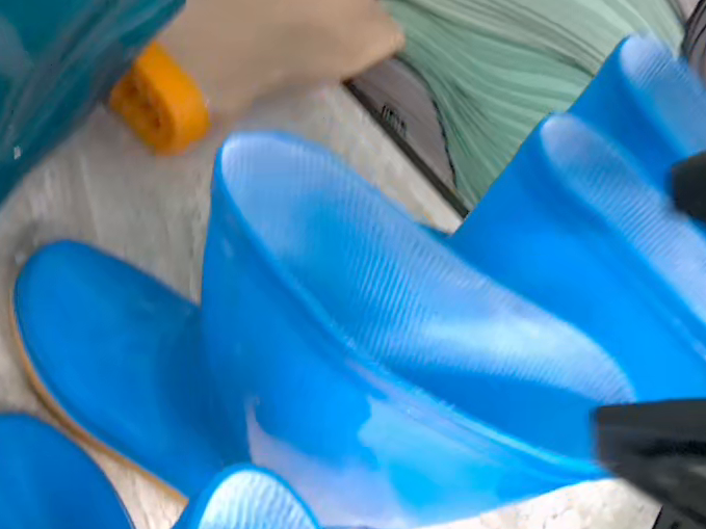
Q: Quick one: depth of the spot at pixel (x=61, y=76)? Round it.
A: About 17 inches
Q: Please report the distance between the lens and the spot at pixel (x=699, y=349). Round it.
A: About 11 inches
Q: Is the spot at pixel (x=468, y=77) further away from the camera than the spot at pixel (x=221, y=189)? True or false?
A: True
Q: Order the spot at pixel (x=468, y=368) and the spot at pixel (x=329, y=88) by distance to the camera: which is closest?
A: The spot at pixel (x=468, y=368)
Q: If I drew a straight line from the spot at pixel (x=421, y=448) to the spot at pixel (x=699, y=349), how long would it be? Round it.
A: About 5 inches
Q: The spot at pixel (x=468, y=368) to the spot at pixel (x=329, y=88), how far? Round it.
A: About 18 inches
